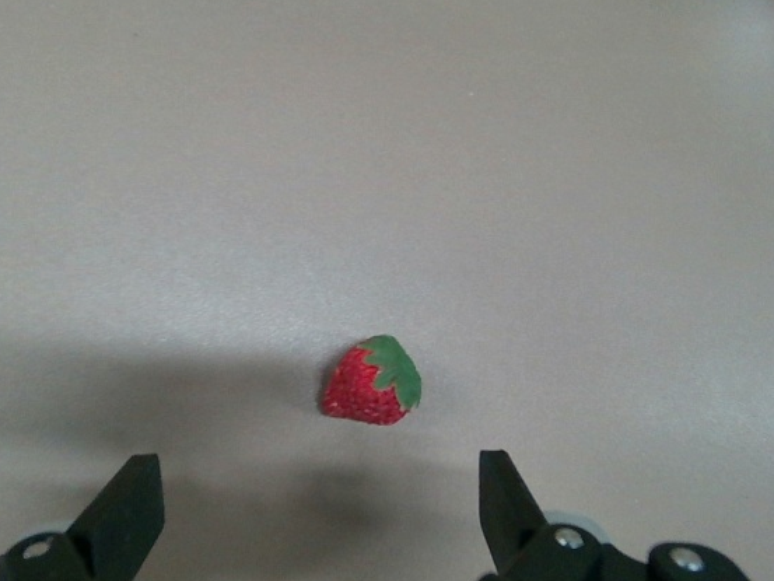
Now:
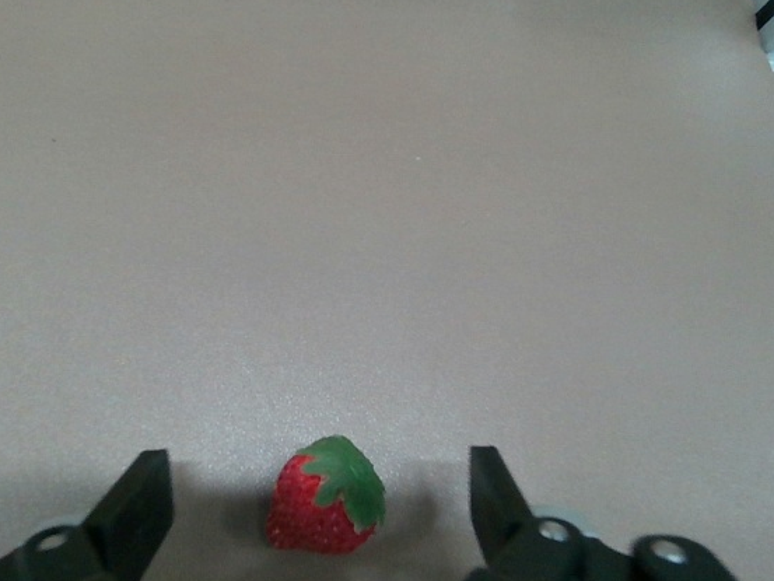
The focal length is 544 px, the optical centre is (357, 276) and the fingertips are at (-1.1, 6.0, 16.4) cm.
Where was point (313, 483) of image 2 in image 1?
[372, 371]
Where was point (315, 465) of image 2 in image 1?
[374, 358]
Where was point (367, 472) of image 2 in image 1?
[411, 367]
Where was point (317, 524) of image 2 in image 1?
[371, 402]
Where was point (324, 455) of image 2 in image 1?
[380, 351]
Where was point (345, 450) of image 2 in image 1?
[395, 348]
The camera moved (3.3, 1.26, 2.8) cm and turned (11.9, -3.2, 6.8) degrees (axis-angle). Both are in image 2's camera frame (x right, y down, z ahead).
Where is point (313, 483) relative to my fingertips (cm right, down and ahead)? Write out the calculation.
In image 1: (372, 371)
Lens distortion: small
With the camera's turn undone = (372, 371) rotated by (-11.9, 3.2, -6.8) degrees = (423, 489)
Parallax in x = 423 - 313 = 110 px
Pixels from centre = 423 - 357 = 66 px
Depth = (focal length · move right - pixels from centre · move ahead) / parallax = (544 · 3.3 - 66 · 2.8) / 110 = (1795.2 - 184.8) / 110 = 1610.4 / 110 = 14.6 cm
Right of the camera = (x - centre x) · depth / focal length = (313 - 357) · 14.6 / 544 = -1.2 cm
Down from the camera = (y - centre y) · depth / focal length = (483 - 276) · 14.6 / 544 = 5.6 cm
Offset = (right, down, depth) - fingertips = (-1.2, 5.6, 14.6) - (-1.1, 6.0, 16.4) = (-0.1, -0.4, -1.8) cm
Would closing now pinch that exact spot? yes
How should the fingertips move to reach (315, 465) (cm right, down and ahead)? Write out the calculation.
In image 1: (374, 358)
Lens distortion: small
With the camera's turn undone = (374, 358) rotated by (-11.9, 3.2, -6.8) degrees = (423, 475)
Parallax in x = 423 - 315 = 108 px
Pixels from centre = 423 - 357 = 66 px
Depth = (focal length · move right - pixels from centre · move ahead) / parallax = (544 · 3.3 - 66 · 2.8) / 108 = (1795.2 - 184.8) / 108 = 1610.4 / 108 = 14.9 cm
Right of the camera = (x - centre x) · depth / focal length = (315 - 357) · 14.9 / 544 = -1.2 cm
Down from the camera = (y - centre y) · depth / focal length = (465 - 276) · 14.9 / 544 = 5.2 cm
Offset = (right, down, depth) - fingertips = (-1.2, 5.2, 14.9) - (-1.1, 6.0, 16.4) = (-0.1, -0.8, -1.5) cm
Would closing now pinch that exact spot? yes
